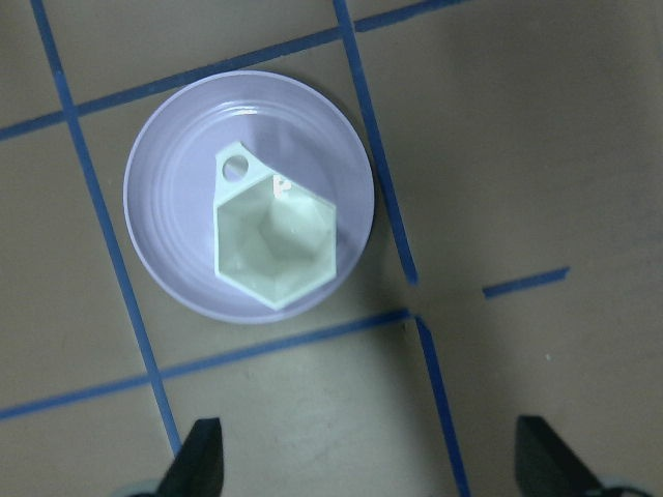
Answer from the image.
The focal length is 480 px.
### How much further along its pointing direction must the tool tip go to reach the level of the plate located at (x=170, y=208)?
274 mm

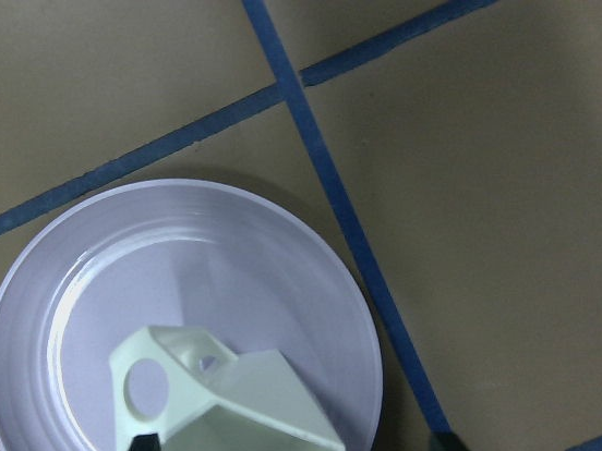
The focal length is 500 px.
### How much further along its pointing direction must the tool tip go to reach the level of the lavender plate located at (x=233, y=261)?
107 mm

